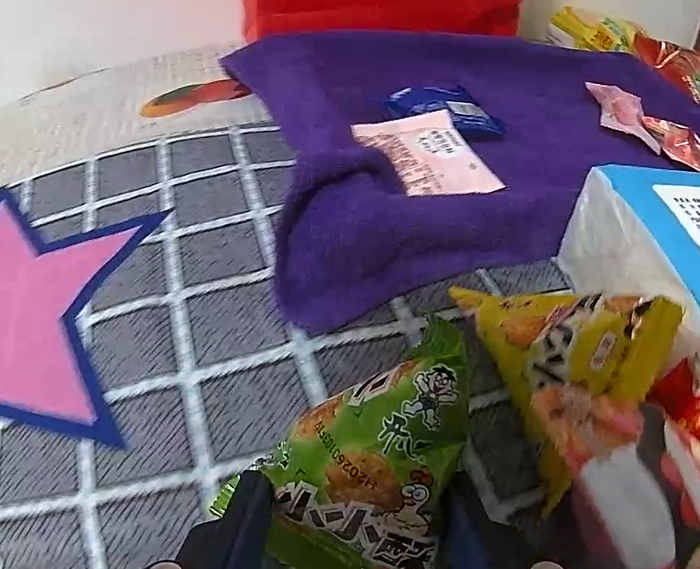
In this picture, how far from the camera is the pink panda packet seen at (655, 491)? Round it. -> 8cm
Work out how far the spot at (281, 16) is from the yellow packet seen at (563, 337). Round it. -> 30cm
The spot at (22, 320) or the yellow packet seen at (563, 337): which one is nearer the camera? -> The yellow packet seen at (563, 337)
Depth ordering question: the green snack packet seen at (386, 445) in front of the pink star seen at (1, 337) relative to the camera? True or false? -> True
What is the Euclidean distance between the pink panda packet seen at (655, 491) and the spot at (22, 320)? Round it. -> 23cm
